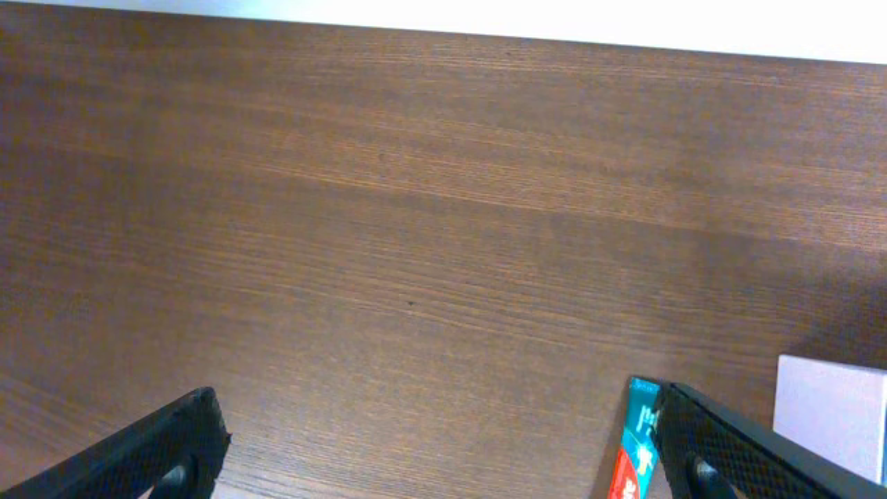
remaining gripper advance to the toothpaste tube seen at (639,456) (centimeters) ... 15.3
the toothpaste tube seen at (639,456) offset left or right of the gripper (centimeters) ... right 14.1
